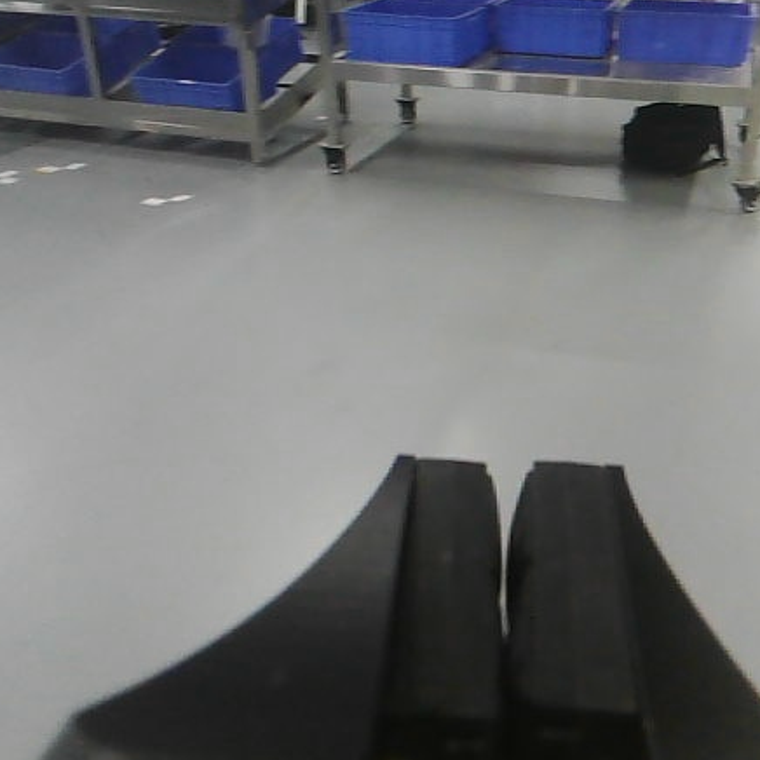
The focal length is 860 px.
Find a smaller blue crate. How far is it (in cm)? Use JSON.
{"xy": [403, 28], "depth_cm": 279.8}
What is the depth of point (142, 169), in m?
3.010
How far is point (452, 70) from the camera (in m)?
2.796
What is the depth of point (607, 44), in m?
2.968
